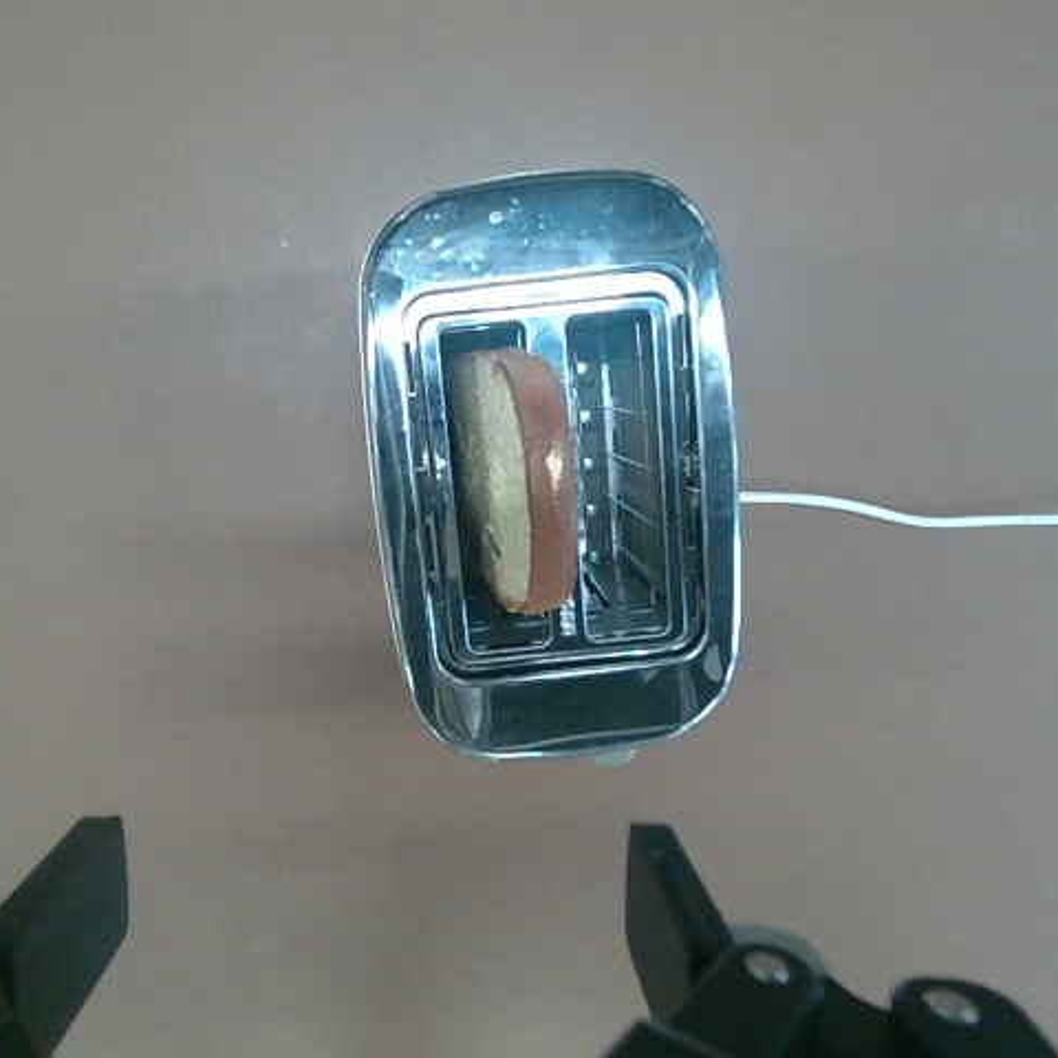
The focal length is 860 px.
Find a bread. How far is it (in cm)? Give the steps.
Pixel: (508, 408)
Endpoints: (501, 349), (530, 612)
Span in the image = √((530 − 501)² + (612 − 349)²) = 265 px
Actual span ≈ 10.1 cm
Depth = focal length × actual span ÷ span in the image = 860 × 10.1 ÷ 265 = 32.8 cm
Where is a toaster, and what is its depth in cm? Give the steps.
Pixel: (580, 270)
Endpoints: (531, 174), (575, 755)
Span in the image = √((575 − 531)² + (755 − 174)²) = 583 px
Actual span ≈ 24.7 cm
Depth = focal length × actual span ÷ span in the image = 860 × 24.7 ÷ 583 = 36.4 cm
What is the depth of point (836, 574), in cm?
55.5
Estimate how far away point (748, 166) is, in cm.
51.3
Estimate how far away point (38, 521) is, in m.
0.541
